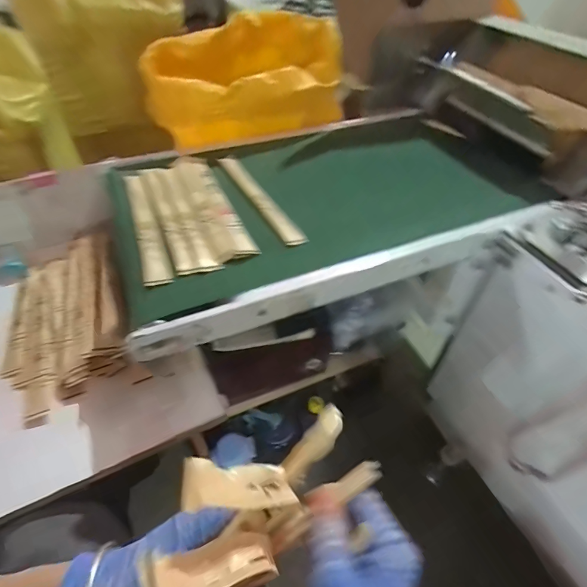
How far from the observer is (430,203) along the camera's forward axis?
0.724m

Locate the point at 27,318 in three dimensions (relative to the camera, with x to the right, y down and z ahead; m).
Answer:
(-0.453, 0.042, 0.639)

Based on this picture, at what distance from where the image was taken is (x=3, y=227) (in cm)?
73.4

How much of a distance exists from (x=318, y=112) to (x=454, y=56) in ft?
1.079

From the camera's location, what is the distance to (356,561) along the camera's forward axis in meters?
0.228

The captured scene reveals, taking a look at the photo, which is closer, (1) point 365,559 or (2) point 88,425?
(1) point 365,559

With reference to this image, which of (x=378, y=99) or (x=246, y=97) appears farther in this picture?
(x=378, y=99)

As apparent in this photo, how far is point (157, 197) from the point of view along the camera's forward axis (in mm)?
628

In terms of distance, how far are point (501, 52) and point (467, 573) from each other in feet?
3.553

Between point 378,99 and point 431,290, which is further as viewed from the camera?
point 378,99

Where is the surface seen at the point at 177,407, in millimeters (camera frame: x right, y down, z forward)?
(-169, 166, 546)

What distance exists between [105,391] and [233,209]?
13.09 inches

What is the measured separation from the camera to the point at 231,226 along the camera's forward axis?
55.9cm

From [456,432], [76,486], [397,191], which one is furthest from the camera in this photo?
[456,432]

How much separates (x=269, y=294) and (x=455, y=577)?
0.688m

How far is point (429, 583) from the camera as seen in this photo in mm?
733

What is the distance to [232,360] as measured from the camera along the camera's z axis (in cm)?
61.0

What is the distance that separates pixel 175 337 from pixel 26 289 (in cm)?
44.0

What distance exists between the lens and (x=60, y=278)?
0.685m

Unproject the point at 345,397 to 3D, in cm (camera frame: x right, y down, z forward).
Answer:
(13.3, 26.4, 95.9)

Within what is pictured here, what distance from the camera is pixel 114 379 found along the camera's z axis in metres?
0.561

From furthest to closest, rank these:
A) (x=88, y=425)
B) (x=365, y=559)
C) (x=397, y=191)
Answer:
(x=397, y=191) → (x=88, y=425) → (x=365, y=559)

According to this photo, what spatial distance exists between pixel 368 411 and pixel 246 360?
1.548 ft
